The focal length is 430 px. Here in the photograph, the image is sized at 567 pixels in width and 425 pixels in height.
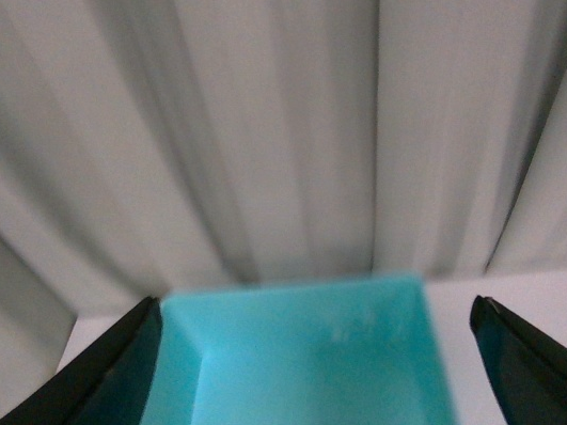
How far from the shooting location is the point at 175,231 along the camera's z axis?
1.318 feet

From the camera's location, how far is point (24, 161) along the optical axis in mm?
354

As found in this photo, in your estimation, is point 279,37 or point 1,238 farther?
point 1,238

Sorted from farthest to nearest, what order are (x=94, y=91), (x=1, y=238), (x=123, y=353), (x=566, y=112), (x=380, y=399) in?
(x=1, y=238) → (x=380, y=399) → (x=566, y=112) → (x=94, y=91) → (x=123, y=353)

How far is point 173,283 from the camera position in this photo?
0.471 m

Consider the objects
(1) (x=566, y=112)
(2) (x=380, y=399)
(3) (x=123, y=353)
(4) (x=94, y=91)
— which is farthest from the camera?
(2) (x=380, y=399)

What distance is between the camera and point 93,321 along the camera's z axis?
1.571 ft

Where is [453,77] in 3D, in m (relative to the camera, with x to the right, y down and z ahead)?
(0.119, -0.094, 0.299)

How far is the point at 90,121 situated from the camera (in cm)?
30.2

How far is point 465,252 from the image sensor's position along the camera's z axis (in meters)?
0.454

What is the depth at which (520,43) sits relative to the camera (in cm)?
28.7

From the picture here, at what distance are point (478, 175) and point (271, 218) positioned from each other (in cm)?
19.0

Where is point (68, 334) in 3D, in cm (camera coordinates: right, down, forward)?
(-24.3, 13.9, 47.4)

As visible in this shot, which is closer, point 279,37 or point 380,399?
point 279,37

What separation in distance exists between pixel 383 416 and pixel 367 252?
0.523 feet

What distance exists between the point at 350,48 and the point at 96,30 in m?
0.162

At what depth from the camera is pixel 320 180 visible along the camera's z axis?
0.379 m

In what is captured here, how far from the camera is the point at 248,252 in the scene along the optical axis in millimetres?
436

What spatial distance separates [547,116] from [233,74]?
9.60 inches

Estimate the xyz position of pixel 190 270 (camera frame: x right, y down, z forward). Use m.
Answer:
(-0.099, 0.062, 0.451)

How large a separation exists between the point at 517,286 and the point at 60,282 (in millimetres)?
501

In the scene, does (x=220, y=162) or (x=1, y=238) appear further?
(x=1, y=238)

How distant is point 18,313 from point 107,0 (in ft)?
1.166
